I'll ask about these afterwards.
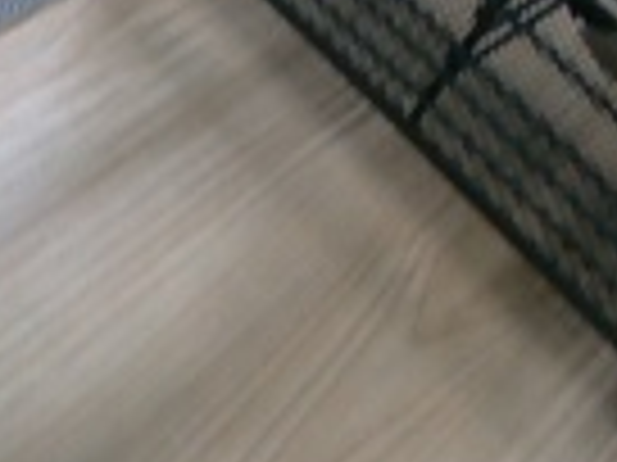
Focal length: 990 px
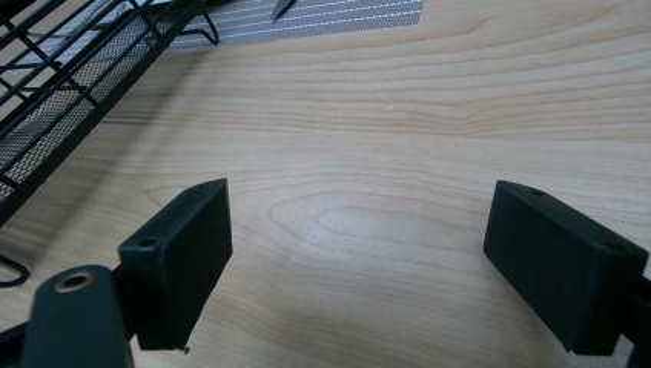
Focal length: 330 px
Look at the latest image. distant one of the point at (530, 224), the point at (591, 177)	point at (591, 177)
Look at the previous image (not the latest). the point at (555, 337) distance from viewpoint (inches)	10.3
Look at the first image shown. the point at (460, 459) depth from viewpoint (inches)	9.3
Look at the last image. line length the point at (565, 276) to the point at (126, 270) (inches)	3.4
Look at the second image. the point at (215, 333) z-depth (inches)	4.7
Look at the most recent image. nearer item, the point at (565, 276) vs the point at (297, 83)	point at (565, 276)
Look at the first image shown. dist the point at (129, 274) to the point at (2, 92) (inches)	2.3
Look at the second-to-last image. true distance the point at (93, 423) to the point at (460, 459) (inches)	3.3
